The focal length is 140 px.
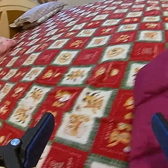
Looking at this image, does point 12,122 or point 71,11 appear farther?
point 71,11

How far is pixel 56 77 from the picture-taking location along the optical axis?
41.7 centimetres

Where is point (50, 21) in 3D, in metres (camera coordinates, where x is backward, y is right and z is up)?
(-1.128, -0.323, 0.567)

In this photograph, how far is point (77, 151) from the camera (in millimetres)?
222

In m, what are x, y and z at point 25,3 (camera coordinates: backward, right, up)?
(-1.343, -0.750, 0.953)

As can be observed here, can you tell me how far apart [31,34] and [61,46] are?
58.9 centimetres

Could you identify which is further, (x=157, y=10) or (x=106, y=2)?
(x=106, y=2)

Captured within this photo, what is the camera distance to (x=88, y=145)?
0.726 ft

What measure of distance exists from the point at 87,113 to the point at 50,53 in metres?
0.36

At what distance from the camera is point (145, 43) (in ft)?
1.21

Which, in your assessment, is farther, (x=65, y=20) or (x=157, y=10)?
(x=65, y=20)

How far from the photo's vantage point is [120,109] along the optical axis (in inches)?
9.88

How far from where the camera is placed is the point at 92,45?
492 millimetres

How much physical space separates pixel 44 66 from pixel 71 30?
295mm

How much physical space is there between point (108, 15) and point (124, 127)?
0.67 m

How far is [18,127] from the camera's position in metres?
0.31

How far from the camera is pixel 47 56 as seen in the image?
0.54 metres
